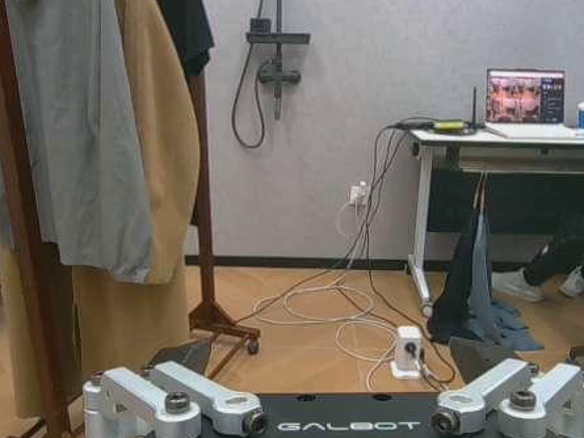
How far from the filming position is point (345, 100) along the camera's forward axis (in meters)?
2.39

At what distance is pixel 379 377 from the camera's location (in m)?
1.70

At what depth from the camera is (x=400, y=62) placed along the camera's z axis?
91.83 inches

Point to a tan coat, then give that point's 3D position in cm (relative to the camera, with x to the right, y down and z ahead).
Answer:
(159, 171), at (-26.0, -9.4, 102.8)

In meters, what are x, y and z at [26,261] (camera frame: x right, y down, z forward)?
(-0.536, 0.087, 1.053)

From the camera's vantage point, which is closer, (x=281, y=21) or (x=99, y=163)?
(x=99, y=163)

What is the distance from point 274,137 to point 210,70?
416 millimetres

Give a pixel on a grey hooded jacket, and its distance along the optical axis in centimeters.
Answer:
[55,104], 96.3 centimeters

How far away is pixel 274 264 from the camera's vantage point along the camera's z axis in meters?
2.63

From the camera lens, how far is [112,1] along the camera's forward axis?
2.926 feet

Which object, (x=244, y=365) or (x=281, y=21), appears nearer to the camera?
(x=244, y=365)

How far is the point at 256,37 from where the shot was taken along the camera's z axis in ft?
7.24

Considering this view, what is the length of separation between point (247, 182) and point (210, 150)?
0.23 m

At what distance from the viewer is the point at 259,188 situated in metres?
2.52

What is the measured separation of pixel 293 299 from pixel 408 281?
593 mm

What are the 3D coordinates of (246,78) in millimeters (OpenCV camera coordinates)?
(-207, -644, 2377)

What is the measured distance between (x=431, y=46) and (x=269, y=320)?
1401 mm

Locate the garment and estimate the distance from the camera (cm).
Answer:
(177,5), 119.0 cm

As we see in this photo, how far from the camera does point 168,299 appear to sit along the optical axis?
1.10 meters
